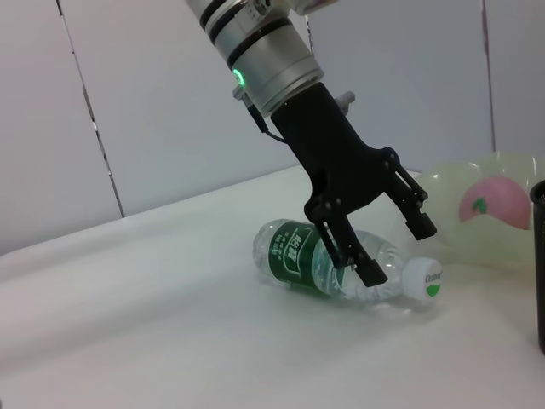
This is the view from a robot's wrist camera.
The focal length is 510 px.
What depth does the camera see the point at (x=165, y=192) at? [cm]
89.4

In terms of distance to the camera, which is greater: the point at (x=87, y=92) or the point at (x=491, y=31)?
point at (x=87, y=92)

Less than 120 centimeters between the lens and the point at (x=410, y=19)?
yes

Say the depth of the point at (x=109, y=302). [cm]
54.4

